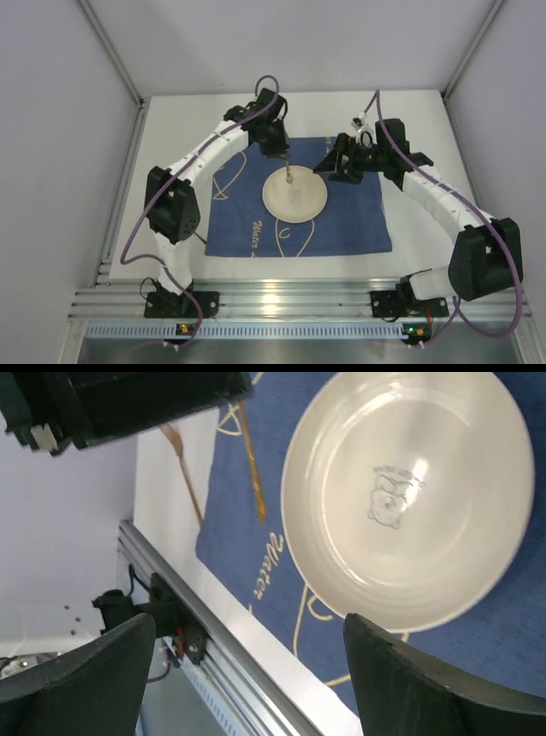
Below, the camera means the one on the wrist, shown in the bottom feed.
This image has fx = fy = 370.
Query: Given the gripper's current pointing direction, how far ahead of the fingertips is the plate at (410, 482)?
Result: 14.0 centimetres
Query: Which direction and how far sideways to align the fingertips with the plate at (410, 482)?
Result: right 11.4 centimetres
